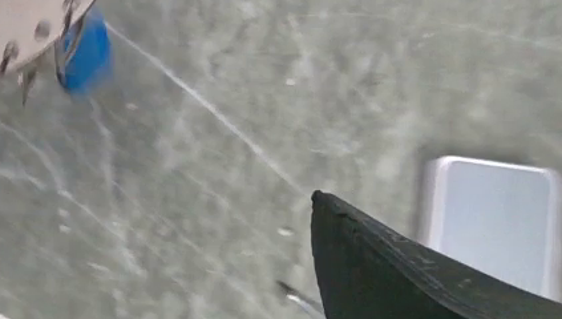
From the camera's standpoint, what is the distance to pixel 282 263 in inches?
14.91

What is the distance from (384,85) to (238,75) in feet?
0.32

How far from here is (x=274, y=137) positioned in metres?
0.39

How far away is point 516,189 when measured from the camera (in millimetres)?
376

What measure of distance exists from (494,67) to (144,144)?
0.24 meters

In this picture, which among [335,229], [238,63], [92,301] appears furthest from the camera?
[238,63]

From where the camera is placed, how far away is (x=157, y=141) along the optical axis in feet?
1.24

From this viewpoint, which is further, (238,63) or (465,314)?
(238,63)

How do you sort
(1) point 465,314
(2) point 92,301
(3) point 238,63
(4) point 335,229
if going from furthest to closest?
(3) point 238,63, (2) point 92,301, (4) point 335,229, (1) point 465,314

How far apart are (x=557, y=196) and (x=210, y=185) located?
0.683ft

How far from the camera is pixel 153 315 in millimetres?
367

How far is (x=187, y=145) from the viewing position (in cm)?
38.0

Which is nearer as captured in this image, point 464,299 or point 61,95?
point 464,299

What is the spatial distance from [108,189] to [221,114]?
91 mm

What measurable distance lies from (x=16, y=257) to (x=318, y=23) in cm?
25.7

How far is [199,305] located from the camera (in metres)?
0.37

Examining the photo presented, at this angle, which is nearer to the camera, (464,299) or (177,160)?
(464,299)

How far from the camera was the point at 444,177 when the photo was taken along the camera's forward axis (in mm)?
373

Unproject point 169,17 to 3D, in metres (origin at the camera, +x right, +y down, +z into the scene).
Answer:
(-0.077, -0.098, 0.387)

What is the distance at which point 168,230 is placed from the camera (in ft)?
1.22

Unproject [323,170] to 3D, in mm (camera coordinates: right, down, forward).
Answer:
(26, 7, 387)

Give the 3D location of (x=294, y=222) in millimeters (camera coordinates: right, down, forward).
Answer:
(7, 41, 382)

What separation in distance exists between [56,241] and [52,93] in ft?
0.33
